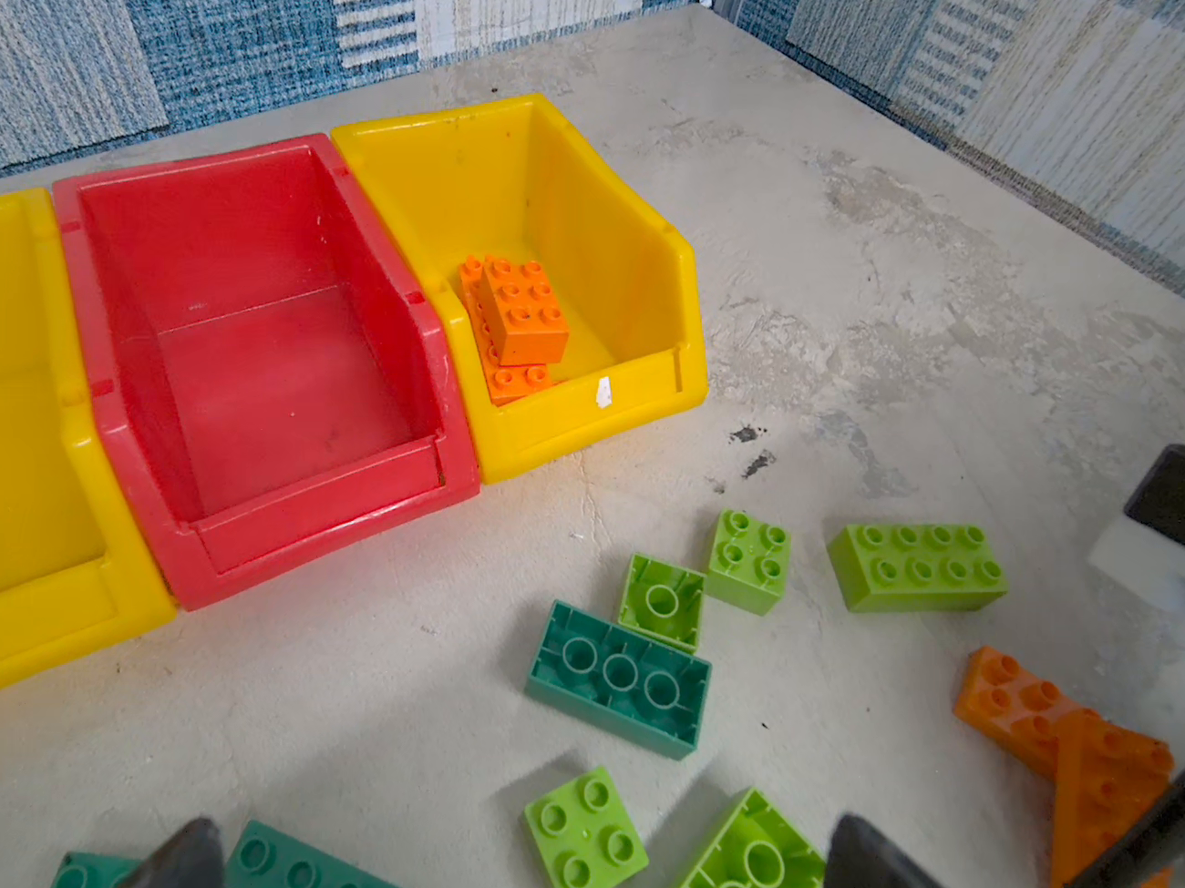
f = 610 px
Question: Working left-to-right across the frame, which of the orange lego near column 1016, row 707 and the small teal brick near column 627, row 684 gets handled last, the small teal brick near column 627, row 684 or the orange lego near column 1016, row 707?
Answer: The orange lego

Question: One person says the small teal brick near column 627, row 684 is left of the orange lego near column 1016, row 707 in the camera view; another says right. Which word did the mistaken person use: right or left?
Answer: Right

